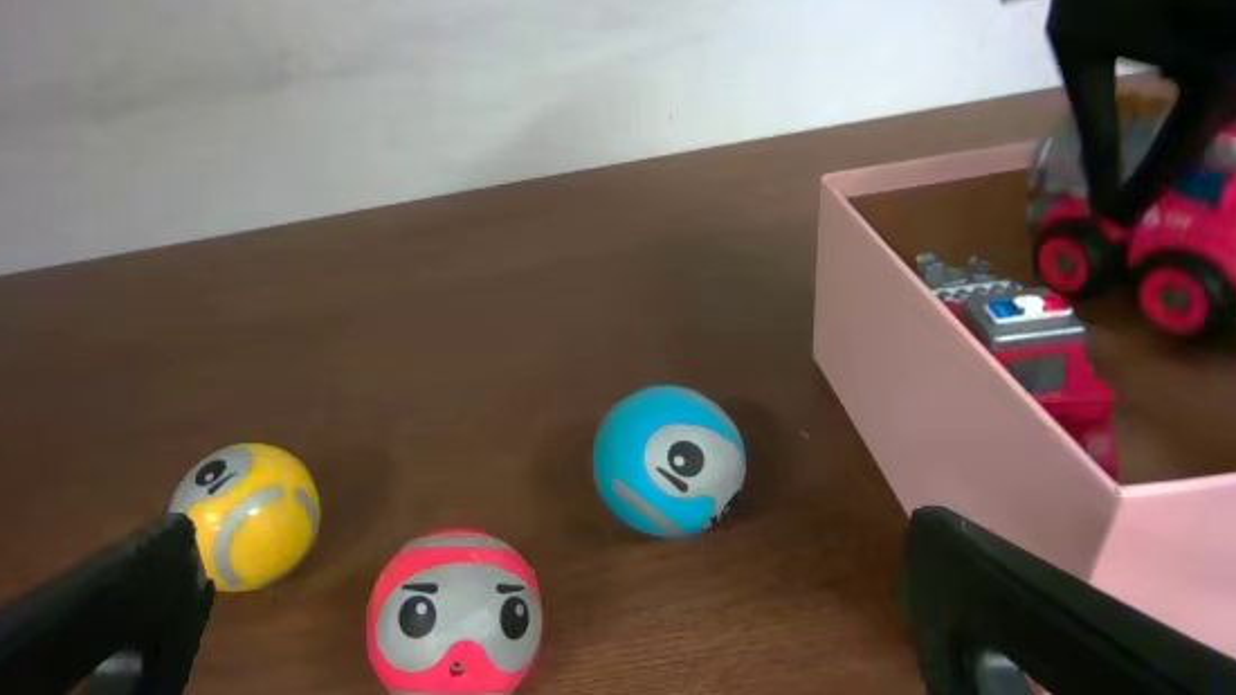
Supposing the image were spun a quarter turn twice, would the blue ball at pixel <670, 455> lie to the right or left of the yellow ball at pixel <246, 493>?
Answer: left
Imagine a barrier running down the right edge of the frame. Which would be nearer to it sideways, the yellow ball at pixel <246, 493> or the blue ball at pixel <670, 455>?
Answer: the blue ball
